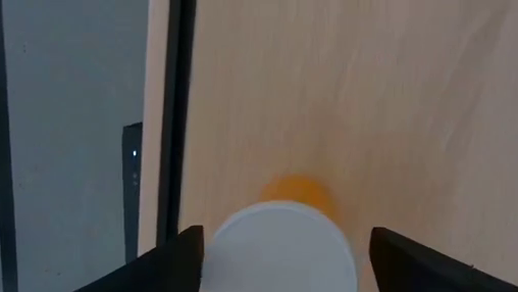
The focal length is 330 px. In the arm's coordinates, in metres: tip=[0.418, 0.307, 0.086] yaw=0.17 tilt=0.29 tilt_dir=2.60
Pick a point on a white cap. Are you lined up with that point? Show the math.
White cap: at (278, 281)
Spot straight below the gripper: (294, 244)
Offset right in the picture ~ -0.002 m
Offset up in the picture ~ -0.004 m
Picture right, in the arm's axes = (cos(yaw), sin(yaw)) = (cos(0.17), sin(0.17)) = (0.986, 0.169)
Picture up, in the arm's axes = (-sin(yaw), cos(yaw)) = (-0.169, 0.986)
Move = offset right * picture right + offset up * picture up = -0.002 * (0.986, 0.169) + (-0.004) * (-0.169, 0.986) = (-0.001, -0.004) m
New position = tip + move = (0.418, 0.307) + (-0.001, -0.004) = (0.417, 0.303) m
Distance to move = sqrt((-0.001)**2 + (-0.004)**2) = 0.004 m
Lined up (within 0.02 m)? 0.004 < 0.02, so yes
